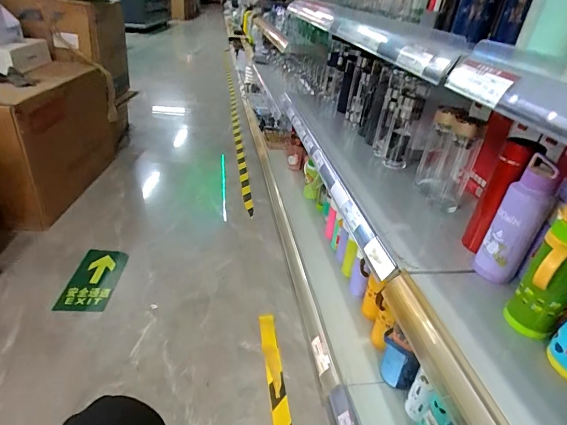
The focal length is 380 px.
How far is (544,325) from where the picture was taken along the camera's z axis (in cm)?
52.8

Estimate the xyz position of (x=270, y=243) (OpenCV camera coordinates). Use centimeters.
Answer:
(-4.7, 11.5, 141.3)

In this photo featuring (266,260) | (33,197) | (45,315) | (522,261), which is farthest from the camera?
(266,260)

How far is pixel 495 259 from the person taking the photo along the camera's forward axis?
0.629 metres

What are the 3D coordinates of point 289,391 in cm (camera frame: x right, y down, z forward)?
(1.6, 43.3, 92.2)

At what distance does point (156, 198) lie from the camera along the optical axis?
72.96 inches

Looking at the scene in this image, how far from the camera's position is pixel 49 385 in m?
0.877

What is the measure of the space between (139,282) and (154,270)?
5.3 cm

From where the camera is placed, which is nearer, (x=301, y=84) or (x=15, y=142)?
(x=15, y=142)

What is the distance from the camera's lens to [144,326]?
101.3cm

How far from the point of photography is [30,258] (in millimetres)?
1193

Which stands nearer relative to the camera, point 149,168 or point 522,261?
point 522,261

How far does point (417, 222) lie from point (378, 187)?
7.46 inches

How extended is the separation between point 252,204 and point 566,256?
1.267 m

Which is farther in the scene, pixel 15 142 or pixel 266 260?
pixel 266 260

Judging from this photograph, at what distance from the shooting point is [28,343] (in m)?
0.943

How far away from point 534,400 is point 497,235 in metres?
0.251

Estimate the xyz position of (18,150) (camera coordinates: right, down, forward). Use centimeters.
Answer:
(-70.2, -16.6, 100.9)

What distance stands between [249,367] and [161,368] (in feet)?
0.712

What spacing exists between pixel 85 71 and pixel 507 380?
1448 mm

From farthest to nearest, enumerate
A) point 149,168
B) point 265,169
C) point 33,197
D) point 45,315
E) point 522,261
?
point 149,168
point 265,169
point 33,197
point 45,315
point 522,261

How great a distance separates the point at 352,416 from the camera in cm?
74.2

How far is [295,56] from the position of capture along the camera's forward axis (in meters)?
2.048
